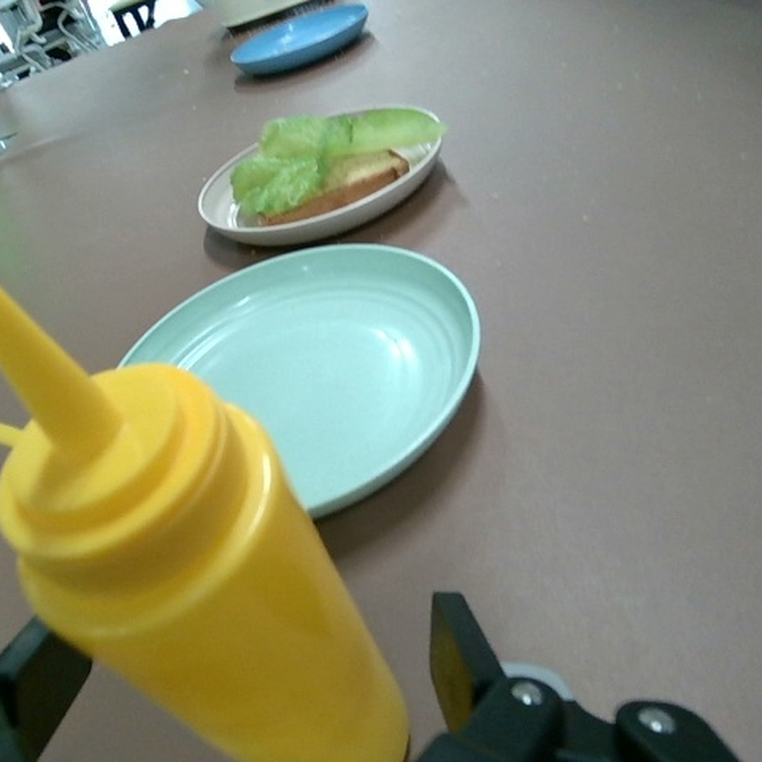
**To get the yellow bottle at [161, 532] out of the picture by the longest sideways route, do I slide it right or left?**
right

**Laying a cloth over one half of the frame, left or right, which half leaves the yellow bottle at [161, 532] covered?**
left

